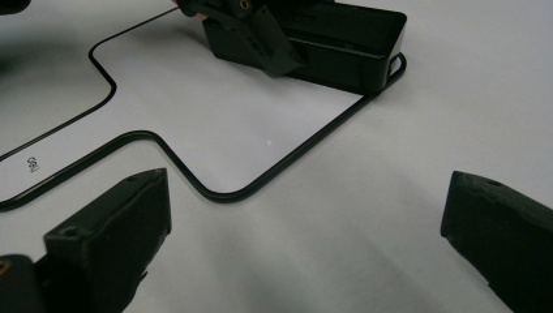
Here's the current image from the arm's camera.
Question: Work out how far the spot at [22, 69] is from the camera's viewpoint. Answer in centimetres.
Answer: around 23.7cm

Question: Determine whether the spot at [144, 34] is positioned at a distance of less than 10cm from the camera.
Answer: no

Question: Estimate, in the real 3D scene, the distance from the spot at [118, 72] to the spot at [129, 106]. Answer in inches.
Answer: around 1.8in

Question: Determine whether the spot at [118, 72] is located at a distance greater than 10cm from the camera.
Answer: yes

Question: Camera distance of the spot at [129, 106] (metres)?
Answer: around 0.189m

